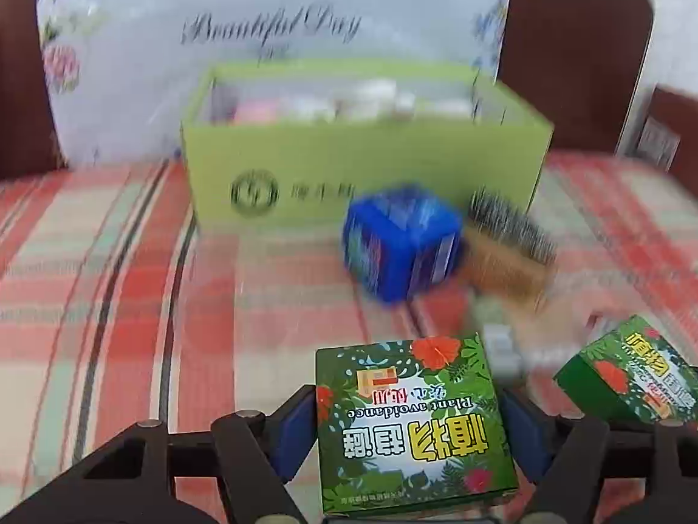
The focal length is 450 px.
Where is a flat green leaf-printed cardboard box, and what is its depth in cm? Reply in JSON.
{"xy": [413, 424], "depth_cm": 13.0}
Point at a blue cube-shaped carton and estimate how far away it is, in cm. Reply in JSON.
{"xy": [401, 250], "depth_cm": 26.5}
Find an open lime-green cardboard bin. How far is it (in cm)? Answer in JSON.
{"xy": [355, 165], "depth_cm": 31.7}
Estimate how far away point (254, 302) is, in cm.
28.1
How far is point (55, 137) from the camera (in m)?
0.359
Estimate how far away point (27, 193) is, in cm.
34.0
